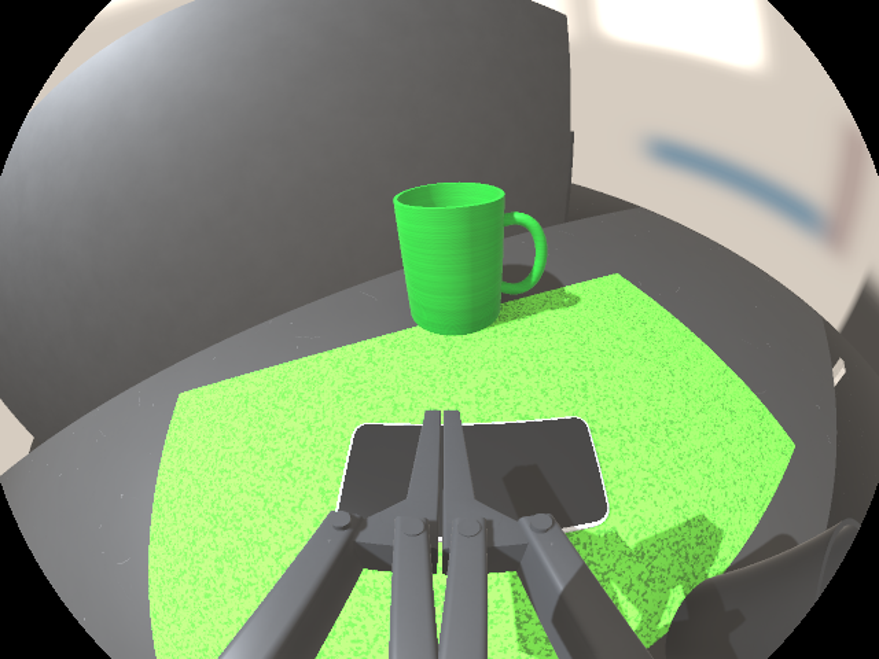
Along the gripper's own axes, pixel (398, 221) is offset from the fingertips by 1.3 inches to the left, 3.3 inches up and 5.1 inches forward.
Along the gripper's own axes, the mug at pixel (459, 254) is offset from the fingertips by 0.4 inches to the right, 2.3 inches up and 4.5 inches forward.
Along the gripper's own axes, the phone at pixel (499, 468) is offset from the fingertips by 1.2 inches to the right, 2.1 inches down and 1.3 inches forward.
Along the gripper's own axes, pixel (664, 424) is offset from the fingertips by 6.2 inches to the right, 1.8 inches down and 1.8 inches forward.
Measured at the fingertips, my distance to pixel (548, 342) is 6.3 inches.
